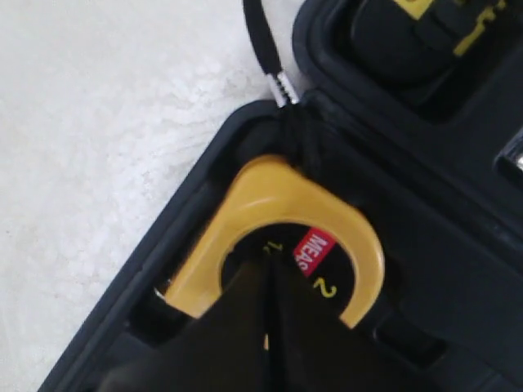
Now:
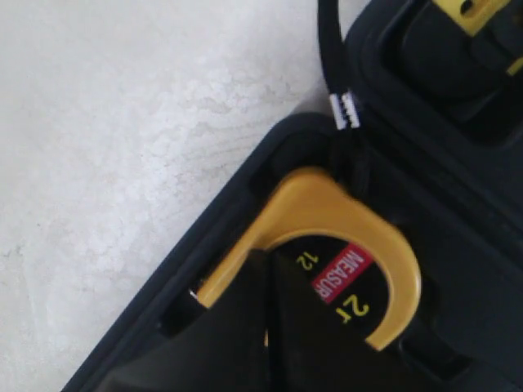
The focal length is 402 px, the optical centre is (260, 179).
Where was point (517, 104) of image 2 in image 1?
[466, 83]
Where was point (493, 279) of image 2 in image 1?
[454, 255]
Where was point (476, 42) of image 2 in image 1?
[421, 24]
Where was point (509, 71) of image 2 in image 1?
[456, 51]
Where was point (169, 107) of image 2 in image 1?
[133, 105]
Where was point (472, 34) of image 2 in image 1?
[417, 17]
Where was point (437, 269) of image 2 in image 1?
[399, 249]
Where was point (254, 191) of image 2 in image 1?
[215, 180]
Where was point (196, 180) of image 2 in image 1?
[163, 177]
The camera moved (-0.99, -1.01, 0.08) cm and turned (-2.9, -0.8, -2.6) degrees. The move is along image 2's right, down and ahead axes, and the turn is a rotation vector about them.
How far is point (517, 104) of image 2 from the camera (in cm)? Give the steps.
In image 1: (466, 83)
Lens distortion: small
Without the rotation = (466, 83) rotated by (2.9, 0.8, 2.6) degrees = (481, 70)
Parallax in x = 481 - 517 = -36 px
Pixels from centre = 481 - 260 = 221 px
Depth = (focal length * move right - pixels from centre * move ahead) / parallax = (402 * (-0.99) - 221 * 0.08) / (-36) = (-397.98 - 17.68) / (-36) = -415.66 / (-36) = 11.5 cm
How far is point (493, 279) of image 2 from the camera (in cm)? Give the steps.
In image 1: (454, 255)
Lens distortion: small
Without the rotation = (454, 255) rotated by (2.9, 0.8, 2.6) degrees = (456, 243)
Parallax in x = 456 - 493 = -37 px
Pixels from centre = 456 - 260 = 196 px
Depth = (focal length * move right - pixels from centre * move ahead) / parallax = (402 * (-0.99) - 196 * 0.08) / (-37) = (-397.98 - 15.68) / (-37) = -413.66 / (-37) = 11.2 cm
